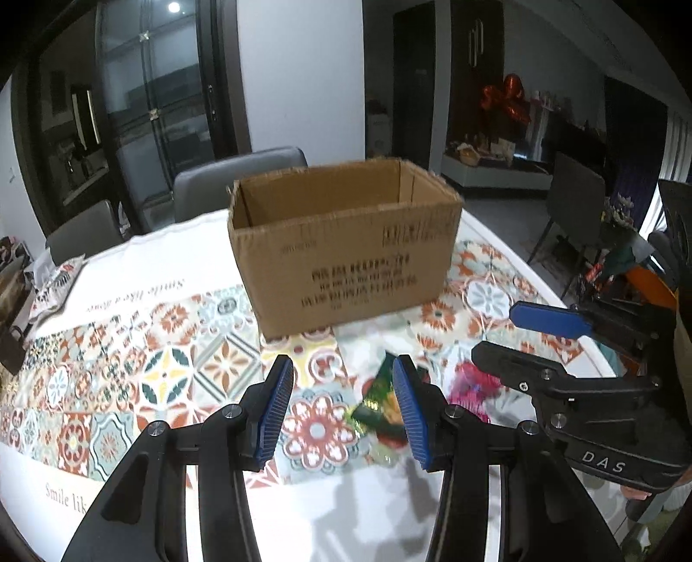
[request] quick q: the spot at pixel column 376, row 86 under 4 m from the cam? Write 1 for yes and 0 for no.
[reply] 1
[request] Would you say the spot at pixel column 378, row 186 or the spot at pixel column 357, row 140 is farther from the camera?
[reply] the spot at pixel column 357, row 140
[request] How far off is the spot at pixel column 447, row 217 from whoever took this picture? Give it in m.
[reply] approximately 0.247 m
[request] How far does the spot at pixel column 129, row 177 lie from the point of view of this shot? Give it in m.
[reply] approximately 1.053 m
[request] Determine whether the spot at pixel column 168, row 429 or the spot at pixel column 545, row 154 is closer to the camera.
[reply] the spot at pixel column 168, row 429
